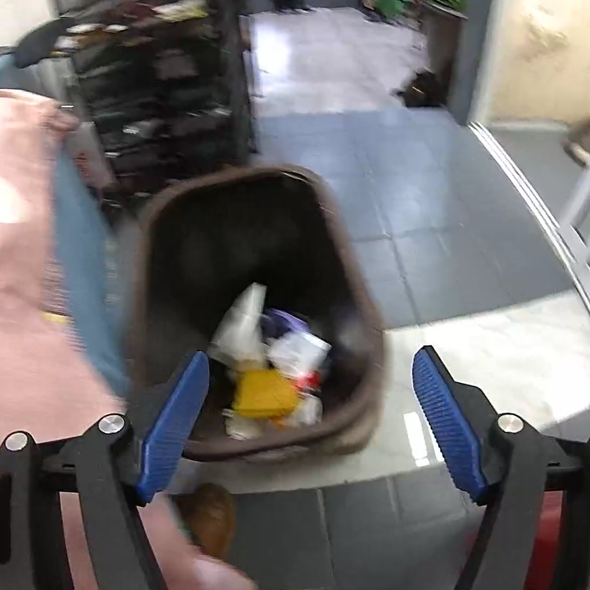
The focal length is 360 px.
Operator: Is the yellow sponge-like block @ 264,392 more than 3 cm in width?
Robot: Yes
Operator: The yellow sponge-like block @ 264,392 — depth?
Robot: 47.0 cm
